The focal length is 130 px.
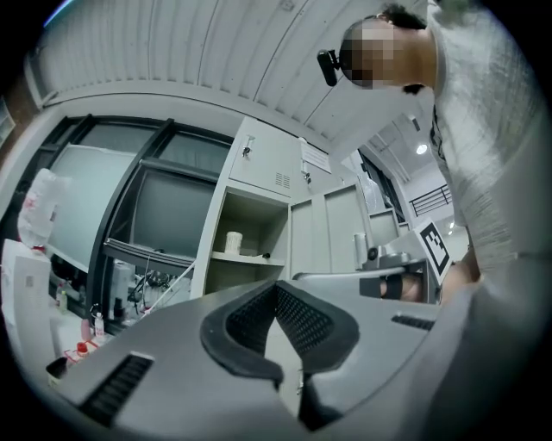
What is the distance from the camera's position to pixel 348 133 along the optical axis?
150.2 centimetres

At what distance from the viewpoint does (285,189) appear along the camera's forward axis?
1.697ft

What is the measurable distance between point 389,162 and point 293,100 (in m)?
5.24

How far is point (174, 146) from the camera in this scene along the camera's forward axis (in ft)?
4.05

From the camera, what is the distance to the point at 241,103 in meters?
1.25

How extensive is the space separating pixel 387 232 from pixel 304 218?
374mm

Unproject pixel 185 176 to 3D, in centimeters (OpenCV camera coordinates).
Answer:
(-89.7, -43.0, 109.4)

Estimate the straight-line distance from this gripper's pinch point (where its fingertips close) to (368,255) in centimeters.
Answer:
12.6

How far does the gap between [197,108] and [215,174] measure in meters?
0.91

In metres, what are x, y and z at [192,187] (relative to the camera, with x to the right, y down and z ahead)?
(-0.810, -0.316, 1.121)

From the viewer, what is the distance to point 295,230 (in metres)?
0.46

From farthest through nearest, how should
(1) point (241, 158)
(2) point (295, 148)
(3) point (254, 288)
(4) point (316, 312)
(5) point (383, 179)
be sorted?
(5) point (383, 179)
(2) point (295, 148)
(1) point (241, 158)
(3) point (254, 288)
(4) point (316, 312)

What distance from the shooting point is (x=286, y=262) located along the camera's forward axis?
1.501 ft

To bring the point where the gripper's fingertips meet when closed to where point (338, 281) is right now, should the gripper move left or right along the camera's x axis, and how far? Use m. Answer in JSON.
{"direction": "right", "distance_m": 0.038}

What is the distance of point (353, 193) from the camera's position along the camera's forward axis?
34.6cm

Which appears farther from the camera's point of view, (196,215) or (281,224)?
(196,215)

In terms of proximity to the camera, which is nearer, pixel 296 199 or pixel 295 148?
pixel 296 199

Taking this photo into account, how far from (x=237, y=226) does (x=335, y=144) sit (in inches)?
73.68

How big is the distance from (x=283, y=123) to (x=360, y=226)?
66.99 inches

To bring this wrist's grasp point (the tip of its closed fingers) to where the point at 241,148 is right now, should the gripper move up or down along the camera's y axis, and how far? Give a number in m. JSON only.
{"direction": "up", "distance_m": 0.348}

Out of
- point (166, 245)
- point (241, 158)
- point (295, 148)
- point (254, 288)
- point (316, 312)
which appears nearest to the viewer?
point (316, 312)

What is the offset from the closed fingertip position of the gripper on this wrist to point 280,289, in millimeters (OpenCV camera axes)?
(-4, 3, -14)

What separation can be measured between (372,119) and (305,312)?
2.14 m

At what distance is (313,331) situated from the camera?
0.208 ft

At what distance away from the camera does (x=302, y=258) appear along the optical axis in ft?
1.30

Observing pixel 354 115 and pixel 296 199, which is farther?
pixel 354 115

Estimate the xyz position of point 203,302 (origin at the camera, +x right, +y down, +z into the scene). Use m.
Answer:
(-0.045, 0.052, 0.067)
